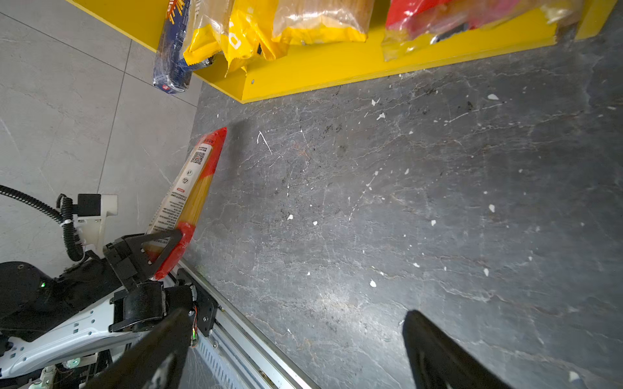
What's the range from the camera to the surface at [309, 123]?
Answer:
Seen from the camera, the surface at [309, 123] lies at a depth of 37.2 centimeters.
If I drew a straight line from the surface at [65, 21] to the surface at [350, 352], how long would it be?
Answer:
Between the surface at [65, 21] and the surface at [350, 352], the distance is 88.0 centimeters.
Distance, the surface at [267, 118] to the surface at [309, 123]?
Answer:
The 3D distance between the surface at [267, 118] and the surface at [309, 123] comes to 11.6 centimeters.
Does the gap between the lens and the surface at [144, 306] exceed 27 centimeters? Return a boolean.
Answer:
True
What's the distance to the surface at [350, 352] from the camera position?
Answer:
The z-distance from the camera to the surface at [350, 352] is 27.4 centimeters.
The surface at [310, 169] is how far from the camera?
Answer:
The surface at [310, 169] appears at a camera distance of 35.7 centimeters.
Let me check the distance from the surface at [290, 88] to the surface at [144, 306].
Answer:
Measured in 3D, the distance from the surface at [290, 88] to the surface at [144, 306] is 46.6 centimeters.
